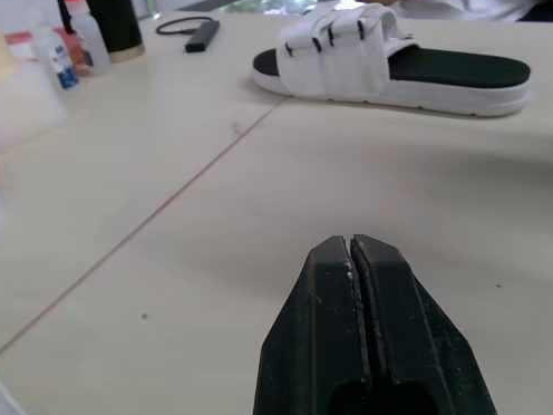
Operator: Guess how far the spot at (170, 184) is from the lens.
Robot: approximately 11.9 in
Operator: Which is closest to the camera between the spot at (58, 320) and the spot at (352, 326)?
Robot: the spot at (352, 326)
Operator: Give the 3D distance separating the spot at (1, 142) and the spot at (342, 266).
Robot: approximately 15.2 in
